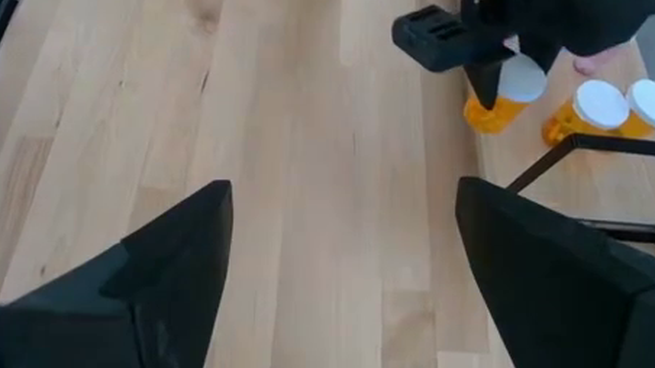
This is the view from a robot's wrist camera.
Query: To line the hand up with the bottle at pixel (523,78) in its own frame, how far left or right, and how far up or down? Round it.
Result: Right 16cm; down 4cm.
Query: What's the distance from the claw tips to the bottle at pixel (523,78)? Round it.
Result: 30cm.
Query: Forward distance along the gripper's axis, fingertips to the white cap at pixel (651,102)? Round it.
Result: 28cm.
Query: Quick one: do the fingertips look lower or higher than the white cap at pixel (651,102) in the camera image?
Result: Lower.
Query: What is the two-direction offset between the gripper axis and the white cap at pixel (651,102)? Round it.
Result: Right 29cm; down 7cm.
